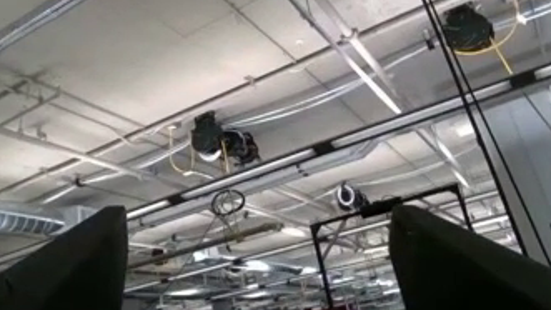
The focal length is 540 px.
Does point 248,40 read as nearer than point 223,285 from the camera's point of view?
Yes

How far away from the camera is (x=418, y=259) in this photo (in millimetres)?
98

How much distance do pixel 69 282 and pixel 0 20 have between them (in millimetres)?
3094

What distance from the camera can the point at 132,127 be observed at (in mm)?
4102

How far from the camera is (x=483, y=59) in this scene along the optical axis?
12.306 feet

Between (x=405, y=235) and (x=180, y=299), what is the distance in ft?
17.161

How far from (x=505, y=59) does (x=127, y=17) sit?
8.228 feet

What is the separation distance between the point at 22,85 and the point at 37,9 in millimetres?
793

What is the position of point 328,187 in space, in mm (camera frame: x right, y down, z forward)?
(466, 293, 5079)

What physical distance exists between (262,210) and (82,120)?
6.395ft

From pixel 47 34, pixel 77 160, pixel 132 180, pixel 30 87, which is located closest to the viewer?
pixel 47 34

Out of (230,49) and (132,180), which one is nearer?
(230,49)

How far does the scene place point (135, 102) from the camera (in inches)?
149.20

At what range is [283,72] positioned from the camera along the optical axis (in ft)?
12.229

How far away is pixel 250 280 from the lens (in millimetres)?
5234

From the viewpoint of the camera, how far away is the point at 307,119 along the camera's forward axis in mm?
4440

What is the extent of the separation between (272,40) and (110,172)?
2158mm

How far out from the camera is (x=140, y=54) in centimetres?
325.8

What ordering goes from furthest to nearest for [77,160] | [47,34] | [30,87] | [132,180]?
[132,180]
[77,160]
[30,87]
[47,34]

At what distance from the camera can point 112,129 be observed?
13.353 feet

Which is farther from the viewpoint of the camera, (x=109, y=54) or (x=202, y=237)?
(x=202, y=237)

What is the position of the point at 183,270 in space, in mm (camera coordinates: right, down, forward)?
(-881, 1093, 5084)

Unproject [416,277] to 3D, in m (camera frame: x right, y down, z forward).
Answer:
(0.024, 0.021, 0.099)
